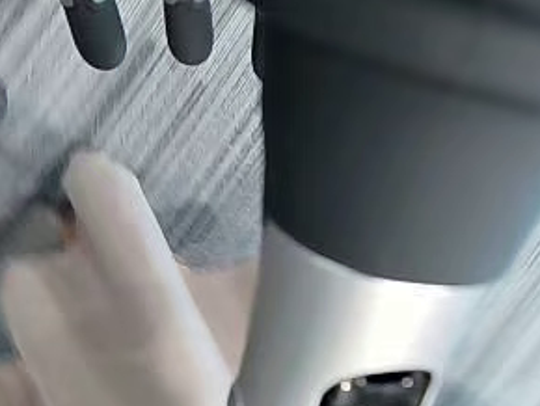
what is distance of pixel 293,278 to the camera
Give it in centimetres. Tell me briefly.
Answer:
Maybe 8.2 centimetres.
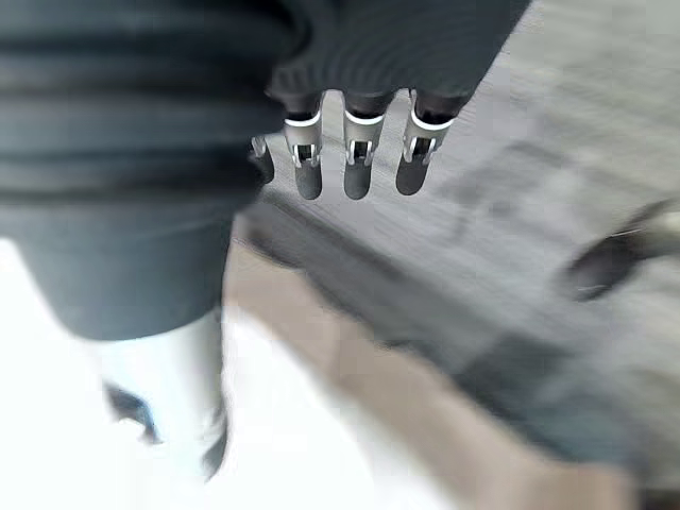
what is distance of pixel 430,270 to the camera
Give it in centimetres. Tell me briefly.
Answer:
Maybe 65.6 centimetres.
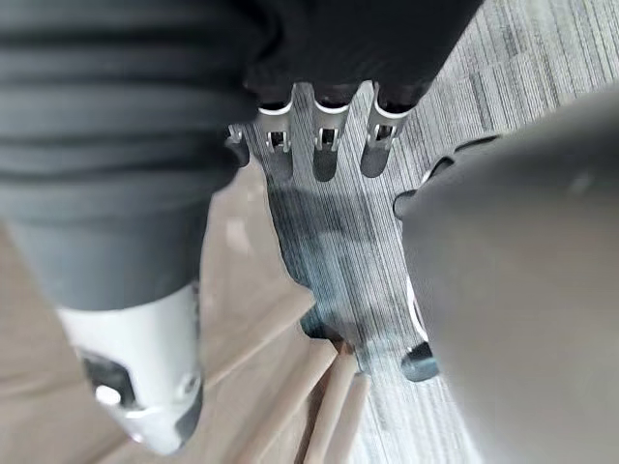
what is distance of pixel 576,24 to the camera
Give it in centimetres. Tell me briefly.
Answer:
Maybe 49.3 centimetres.
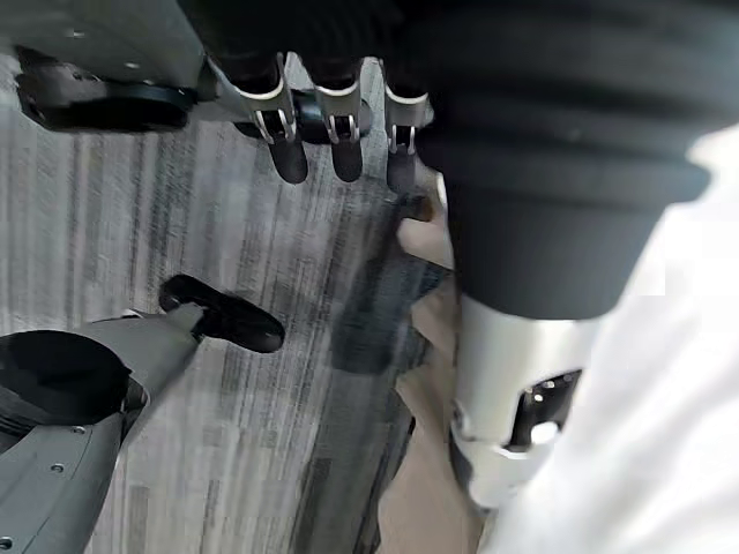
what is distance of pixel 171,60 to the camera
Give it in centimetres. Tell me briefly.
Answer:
Maybe 20.4 centimetres.
